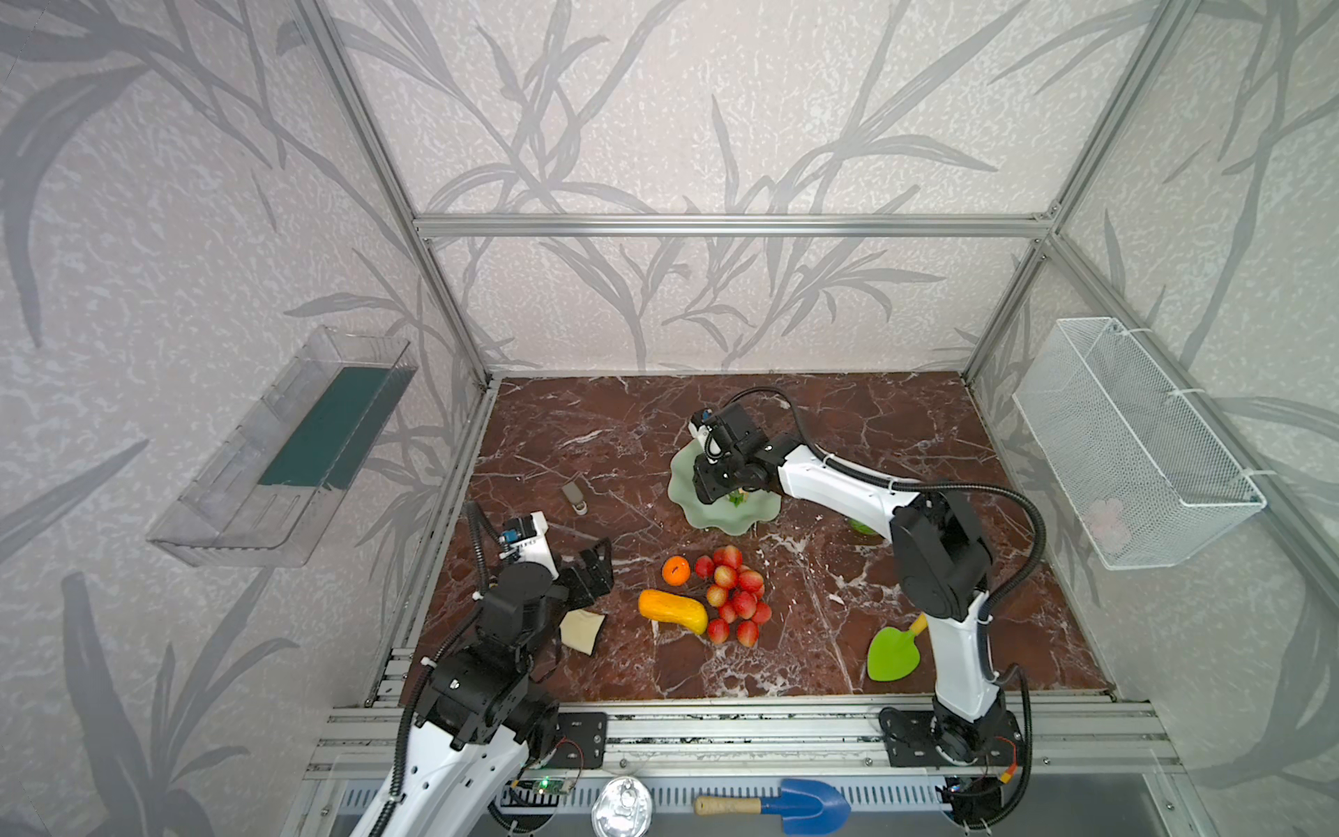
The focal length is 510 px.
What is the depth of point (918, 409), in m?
1.181
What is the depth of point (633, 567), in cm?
93.4
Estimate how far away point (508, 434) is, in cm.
112.8
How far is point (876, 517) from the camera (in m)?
0.572
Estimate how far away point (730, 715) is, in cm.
79.1
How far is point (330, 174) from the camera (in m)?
0.780
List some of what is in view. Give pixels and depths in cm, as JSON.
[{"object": "small grey block", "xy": [575, 496], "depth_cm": 98.6}, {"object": "blue toy shovel wooden handle", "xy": [803, 808], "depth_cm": 70.6}, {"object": "silver metal can top", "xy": [622, 805], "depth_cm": 66.1}, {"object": "green toy spatula yellow handle", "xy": [894, 653], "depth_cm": 83.6}]
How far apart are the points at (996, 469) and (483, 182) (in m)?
1.148
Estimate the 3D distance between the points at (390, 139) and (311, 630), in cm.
78.3
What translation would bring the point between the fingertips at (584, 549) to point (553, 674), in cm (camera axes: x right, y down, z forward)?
-0.4, 11.6, -14.3
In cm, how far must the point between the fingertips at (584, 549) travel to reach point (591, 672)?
21.8
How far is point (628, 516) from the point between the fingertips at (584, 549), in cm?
23.6
